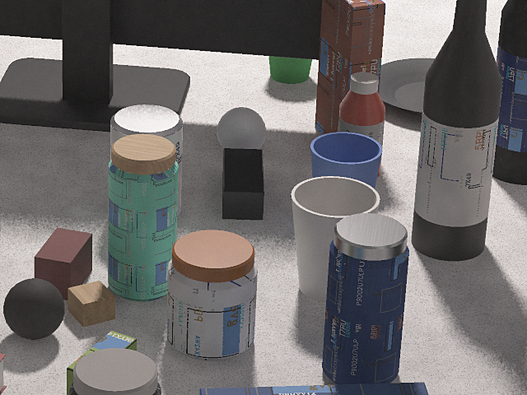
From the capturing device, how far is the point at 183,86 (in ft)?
7.520

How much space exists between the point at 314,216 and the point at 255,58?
600 mm

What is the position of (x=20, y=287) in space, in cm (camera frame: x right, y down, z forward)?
(-22.3, 8.3, 177.9)

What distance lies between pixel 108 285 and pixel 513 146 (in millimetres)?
494

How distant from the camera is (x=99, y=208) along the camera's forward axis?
2035 mm

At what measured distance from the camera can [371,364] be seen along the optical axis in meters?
1.730

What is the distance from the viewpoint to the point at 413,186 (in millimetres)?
2111

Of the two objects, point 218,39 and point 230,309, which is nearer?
point 230,309

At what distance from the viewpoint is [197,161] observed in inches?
84.32

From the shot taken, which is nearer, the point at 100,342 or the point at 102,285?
the point at 100,342

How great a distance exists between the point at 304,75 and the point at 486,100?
0.481m

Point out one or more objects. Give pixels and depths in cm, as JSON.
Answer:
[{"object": "block", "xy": [91, 304], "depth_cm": 181.8}, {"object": "box", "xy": [346, 53], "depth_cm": 211.8}]

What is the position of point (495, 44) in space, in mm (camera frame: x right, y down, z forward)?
(296, -196, 2472)

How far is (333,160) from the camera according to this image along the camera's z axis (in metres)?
1.998

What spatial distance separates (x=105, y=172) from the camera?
2110 millimetres

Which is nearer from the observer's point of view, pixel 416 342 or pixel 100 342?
pixel 100 342

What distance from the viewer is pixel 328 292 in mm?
1724

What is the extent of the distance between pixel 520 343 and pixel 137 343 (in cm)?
36.1
